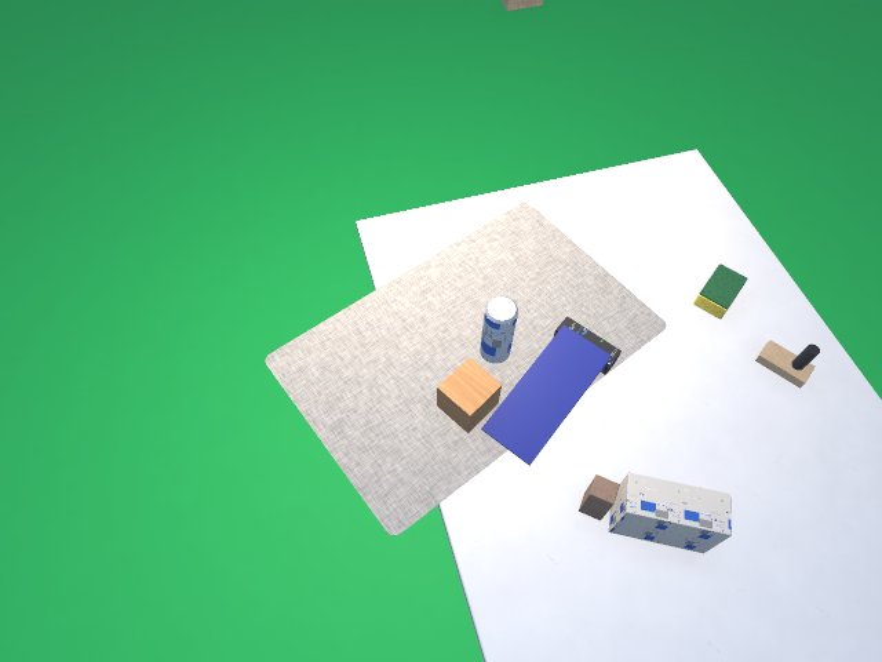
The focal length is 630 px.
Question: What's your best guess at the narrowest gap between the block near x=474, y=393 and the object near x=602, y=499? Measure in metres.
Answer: 0.194

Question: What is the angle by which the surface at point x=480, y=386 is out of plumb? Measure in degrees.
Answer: 90

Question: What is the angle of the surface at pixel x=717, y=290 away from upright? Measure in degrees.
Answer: 90

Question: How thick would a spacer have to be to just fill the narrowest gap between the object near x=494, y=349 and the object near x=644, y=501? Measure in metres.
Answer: 0.278

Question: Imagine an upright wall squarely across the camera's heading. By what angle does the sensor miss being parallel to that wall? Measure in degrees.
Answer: 58

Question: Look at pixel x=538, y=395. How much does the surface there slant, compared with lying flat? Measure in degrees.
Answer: 9

